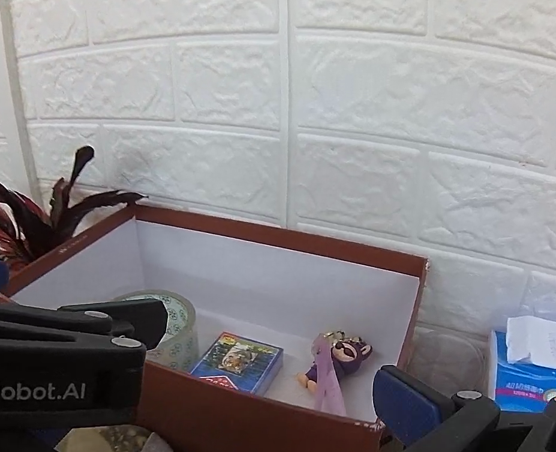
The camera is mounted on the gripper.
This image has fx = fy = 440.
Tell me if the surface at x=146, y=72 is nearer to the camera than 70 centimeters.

yes

